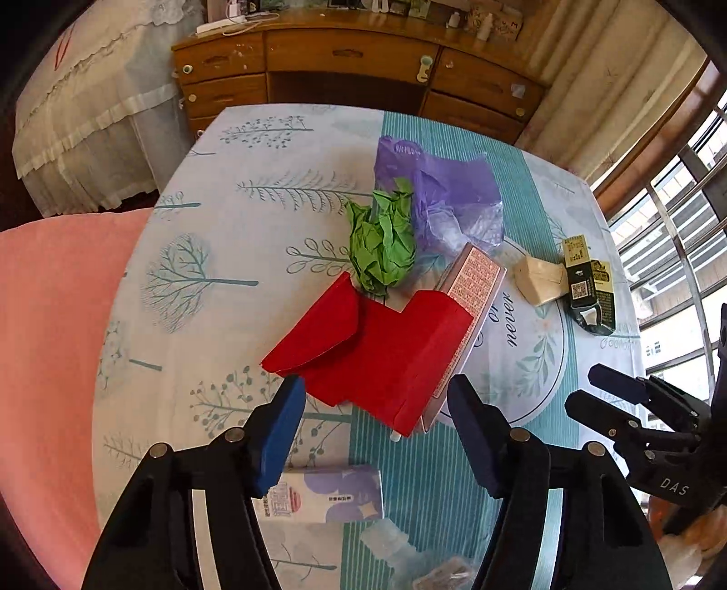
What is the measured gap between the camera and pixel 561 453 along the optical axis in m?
0.066

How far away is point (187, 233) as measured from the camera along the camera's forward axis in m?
0.218

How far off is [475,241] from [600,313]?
15.9 centimetres

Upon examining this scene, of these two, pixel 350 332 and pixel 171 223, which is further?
pixel 171 223

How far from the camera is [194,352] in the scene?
7.26 inches

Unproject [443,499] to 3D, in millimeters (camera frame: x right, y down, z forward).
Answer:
(52, 143, 174)

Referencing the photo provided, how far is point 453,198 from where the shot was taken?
0.666 ft

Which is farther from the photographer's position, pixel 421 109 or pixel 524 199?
pixel 421 109

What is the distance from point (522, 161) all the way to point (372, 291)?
1.126ft

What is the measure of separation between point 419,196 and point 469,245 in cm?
5.2

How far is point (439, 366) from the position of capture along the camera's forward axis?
0.154 metres

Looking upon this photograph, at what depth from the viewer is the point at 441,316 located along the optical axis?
0.165 meters

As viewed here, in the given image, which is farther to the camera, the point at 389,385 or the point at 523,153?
the point at 523,153

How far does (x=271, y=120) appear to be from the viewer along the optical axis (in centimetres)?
29.3

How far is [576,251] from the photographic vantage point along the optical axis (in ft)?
0.770

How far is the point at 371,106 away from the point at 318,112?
520 mm

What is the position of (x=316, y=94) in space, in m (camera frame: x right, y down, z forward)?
(-0.179, -0.665, 0.645)

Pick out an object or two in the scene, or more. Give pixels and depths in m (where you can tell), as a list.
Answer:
- crumpled green paper ball [383, 243]: 0.194 m
- red folded paper [364, 350]
